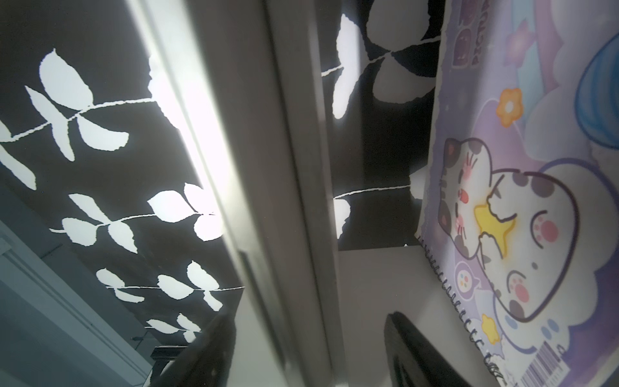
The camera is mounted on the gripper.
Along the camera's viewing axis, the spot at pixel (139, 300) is 65 cm out.
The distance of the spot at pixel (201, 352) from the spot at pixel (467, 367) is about 21 cm.
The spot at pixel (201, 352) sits 7 cm from the camera.
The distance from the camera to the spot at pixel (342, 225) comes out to 44 cm.
